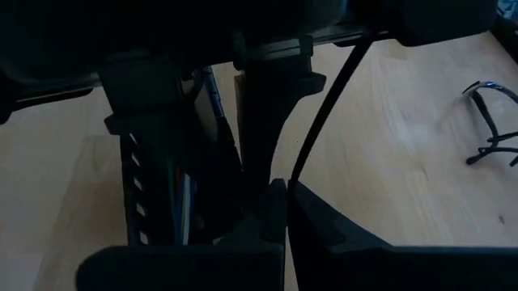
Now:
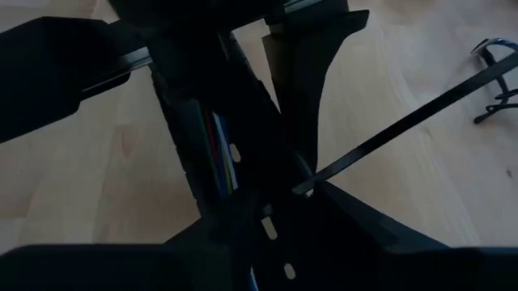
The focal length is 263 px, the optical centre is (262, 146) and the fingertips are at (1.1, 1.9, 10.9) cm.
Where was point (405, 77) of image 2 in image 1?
[401, 110]
